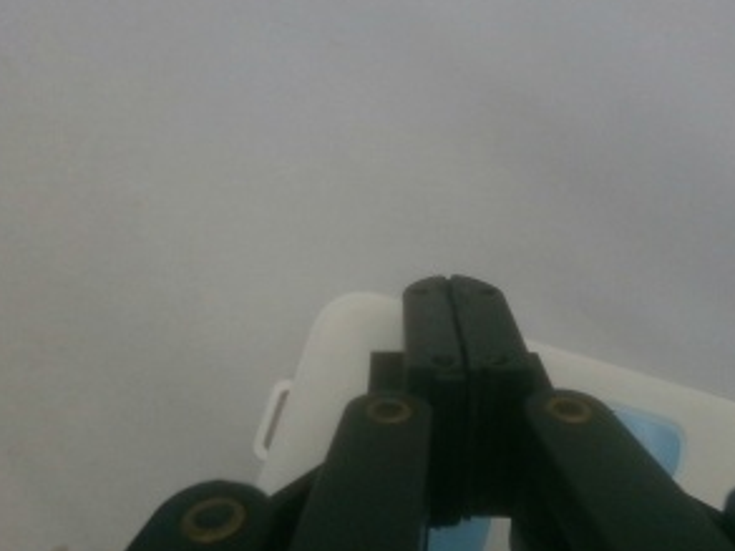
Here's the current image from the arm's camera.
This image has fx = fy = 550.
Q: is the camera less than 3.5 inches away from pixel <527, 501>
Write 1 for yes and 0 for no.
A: 1
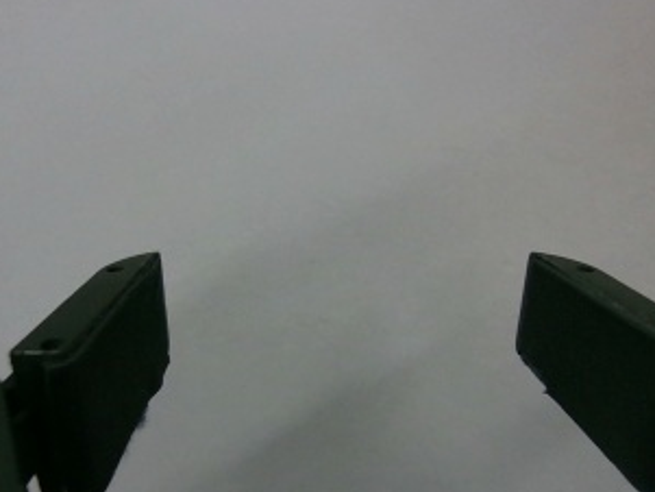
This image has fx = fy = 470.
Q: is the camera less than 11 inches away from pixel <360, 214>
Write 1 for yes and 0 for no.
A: 1
